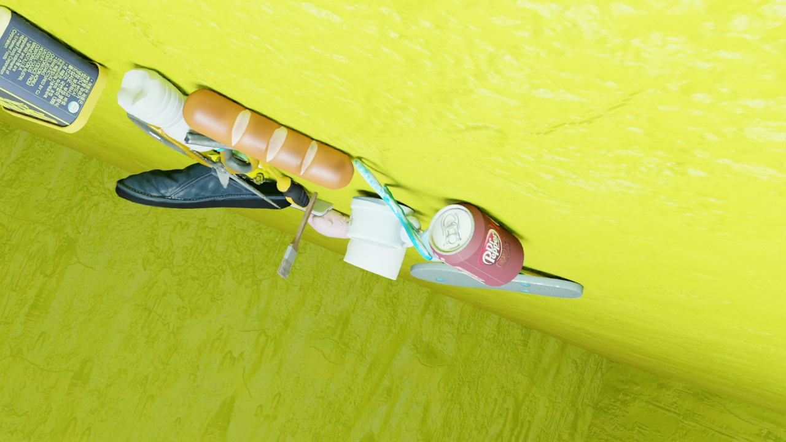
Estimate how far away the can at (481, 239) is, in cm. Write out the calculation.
Opposite edges: (433, 215), (515, 277)
True size parallel to the image plane ≈ 10.7 cm
Size in pixels = √((515 - 433)² + (277 - 215)²) = 103 px
Focal length ≈ 560 px
Distance from the camera = focal length · true size / size in pixels = 560 · 10.7 / 103 = 58.2 cm
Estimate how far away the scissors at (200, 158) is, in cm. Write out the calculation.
Opposite edges: (127, 112), (281, 207)
True size parallel to the image plane ≈ 22.6 cm
Size in pixels = √((281 - 127)² + (207 - 112)²) = 181 px
Distance from the camera = focal length · true size / size in pixels = 560 · 22.6 / 181 = 69.9 cm
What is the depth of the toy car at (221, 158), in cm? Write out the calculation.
Opposite edges: (200, 152), (265, 176)
True size parallel to the image plane ≈ 9.9 cm
Size in pixels = √((265 - 200)² + (176 - 152)²) = 69 px
Distance from the camera = focal length · true size / size in pixels = 560 · 9.9 / 69 = 80.3 cm
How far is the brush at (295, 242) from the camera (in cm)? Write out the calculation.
Opposite edges: (316, 192), (281, 277)
True size parallel to the image plane ≈ 14.4 cm
Size in pixels = √((316 - 281)² + (277 - 192)²) = 92 px
Distance from the camera = focal length · true size / size in pixels = 560 · 14.4 / 92 = 87.7 cm
